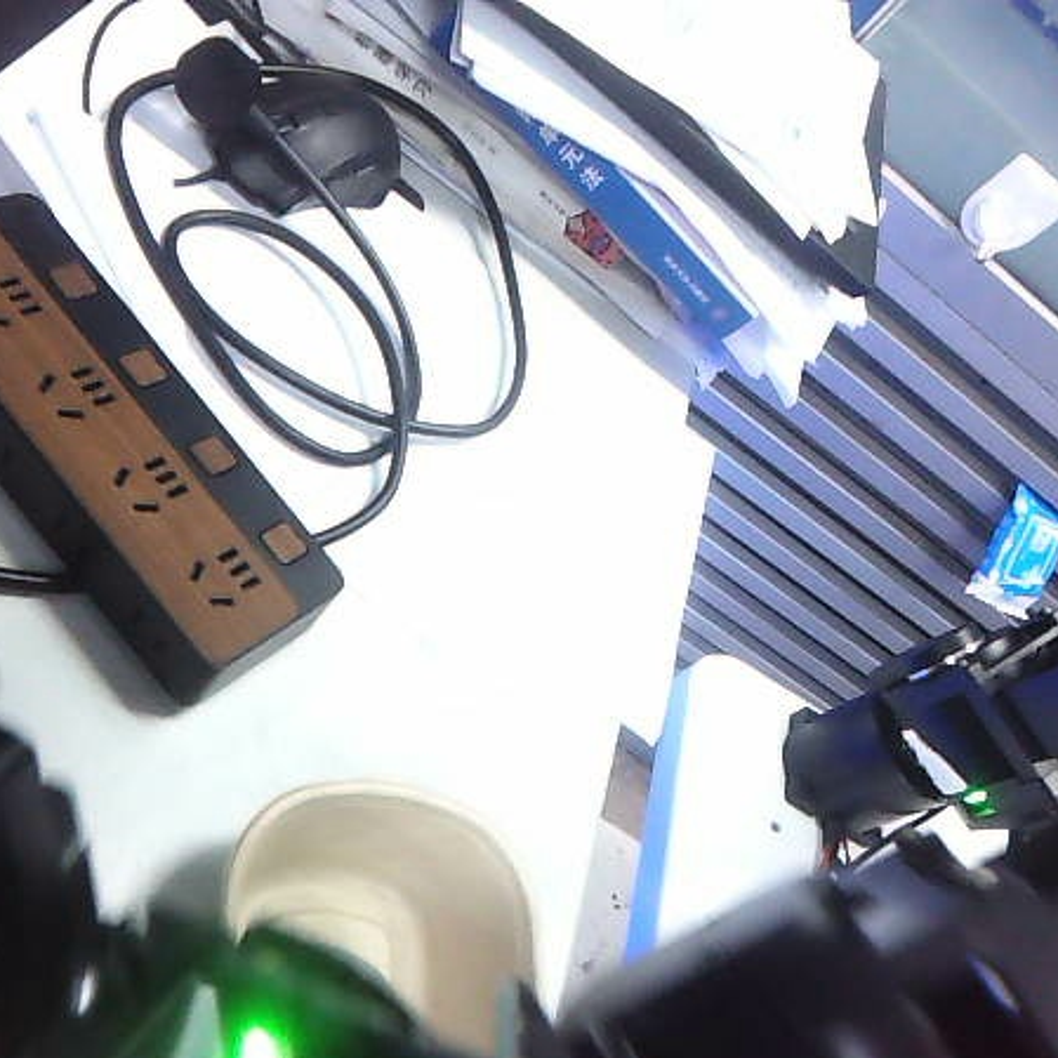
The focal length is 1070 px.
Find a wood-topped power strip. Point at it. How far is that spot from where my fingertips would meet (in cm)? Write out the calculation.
Where the fingertips would meet: pixel (353, 997), depth ≈ 9.5 cm
Wood-topped power strip: pixel (168, 529), depth ≈ 37.0 cm
Ahead = object depth - fingertip depth = 37.0 - 9.5 = 27.5 cm
Right of the fingertips ≈ -9.1 cm
Down from the fingertips ≈ -5.2 cm
Total distance = sqrt(ahead^2 + right^2 + down^2) = sqrt(27.5^2 + (-9.1)^2 + (-5.2)^2) = 29.4 cm
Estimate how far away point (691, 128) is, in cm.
56.5
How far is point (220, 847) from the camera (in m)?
0.369
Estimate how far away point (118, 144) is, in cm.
47.4
